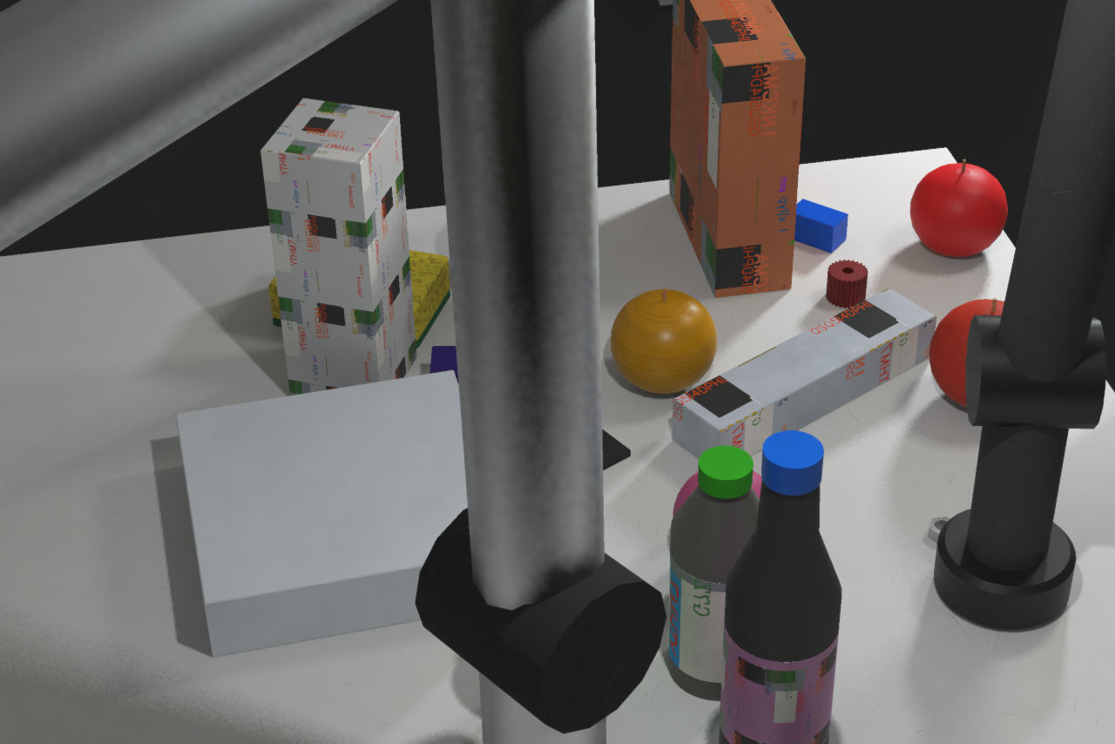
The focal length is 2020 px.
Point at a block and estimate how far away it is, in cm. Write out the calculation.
Location: (820, 226)
Edge pixels: (796, 219), (846, 235)
Size in the image = sqrt((846 - 796)**2 + (235 - 219)**2) = 52 px
True size ~ 4.0 cm
Distance from the camera = focal length * true size / size in the image = 2020 * 4.0 / 52 = 155.4 cm
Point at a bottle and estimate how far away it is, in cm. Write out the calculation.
Location: (782, 609)
Edge pixels: (725, 585), (840, 591)
Size in the image = sqrt((840 - 725)**2 + (591 - 585)**2) = 115 px
True size ~ 5.9 cm
Distance from the camera = focal length * true size / size in the image = 2020 * 5.9 / 115 = 103.6 cm
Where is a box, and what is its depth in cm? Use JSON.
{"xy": [736, 140], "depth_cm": 142.5}
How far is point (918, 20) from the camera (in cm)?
386.9
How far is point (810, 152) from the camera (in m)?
3.478
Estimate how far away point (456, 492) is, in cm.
126.0
